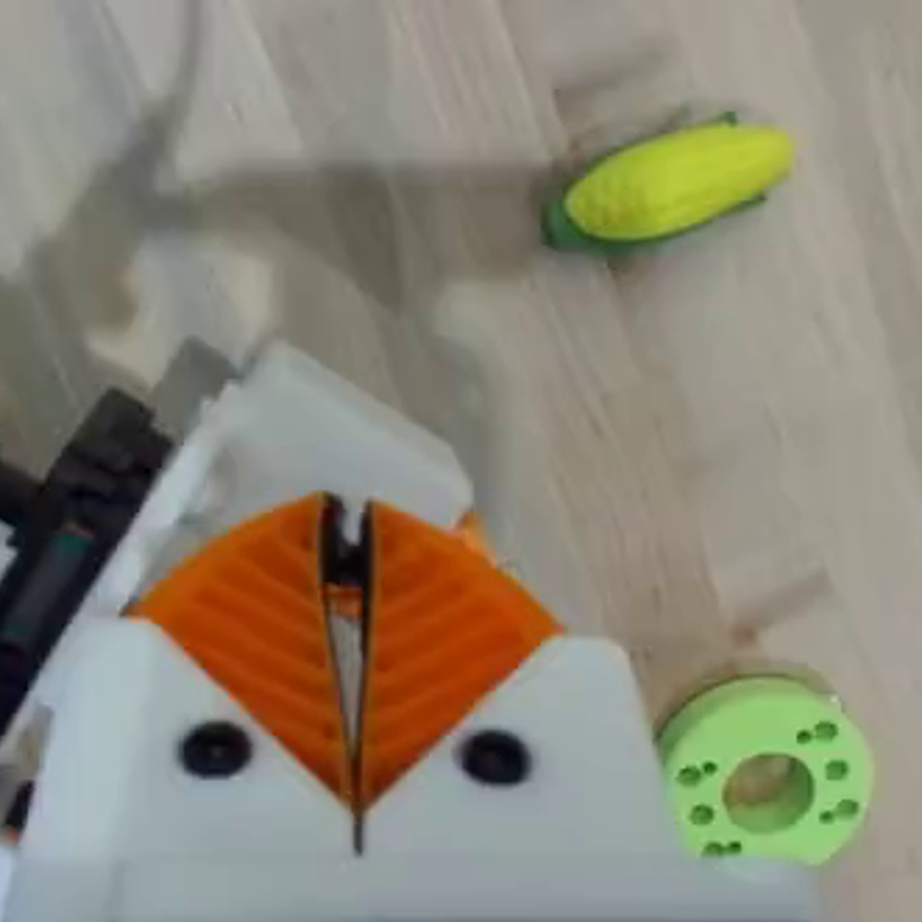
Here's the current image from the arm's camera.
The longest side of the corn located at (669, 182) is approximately 0.091 m.
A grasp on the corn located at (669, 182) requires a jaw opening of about 0.035 m.
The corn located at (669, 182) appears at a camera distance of 0.352 m.
